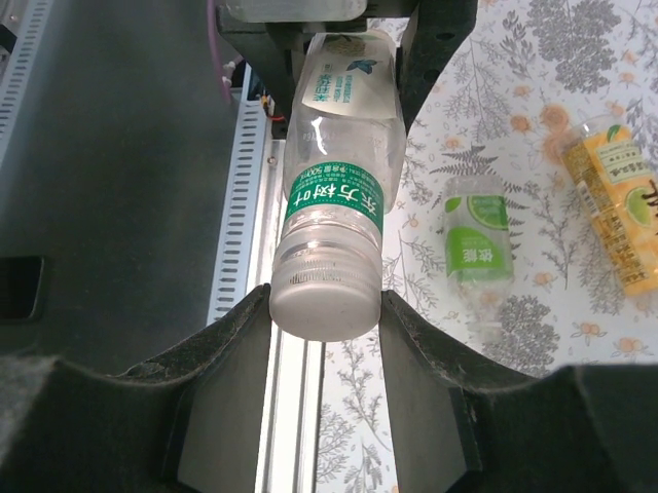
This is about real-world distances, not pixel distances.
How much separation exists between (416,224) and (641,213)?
203 millimetres

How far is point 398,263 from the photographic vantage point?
0.436m

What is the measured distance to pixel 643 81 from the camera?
0.461m

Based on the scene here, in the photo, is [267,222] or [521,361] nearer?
[521,361]

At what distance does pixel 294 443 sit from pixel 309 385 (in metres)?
0.056

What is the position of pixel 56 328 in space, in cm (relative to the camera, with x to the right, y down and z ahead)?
(-32.0, 9.7, 46.6)

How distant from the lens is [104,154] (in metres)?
0.533

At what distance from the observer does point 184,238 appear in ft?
1.572

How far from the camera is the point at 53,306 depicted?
1.556ft

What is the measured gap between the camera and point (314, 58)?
207 mm

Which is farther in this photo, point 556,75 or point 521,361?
point 556,75

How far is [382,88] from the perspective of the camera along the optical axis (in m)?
0.193

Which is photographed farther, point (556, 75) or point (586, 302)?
point (556, 75)

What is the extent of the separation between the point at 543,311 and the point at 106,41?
27.10 inches

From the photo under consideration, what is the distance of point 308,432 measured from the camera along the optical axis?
1.299 feet

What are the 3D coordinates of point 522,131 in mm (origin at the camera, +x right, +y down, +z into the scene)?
(221, -130, 462)

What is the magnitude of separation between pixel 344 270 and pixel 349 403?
12.00 inches
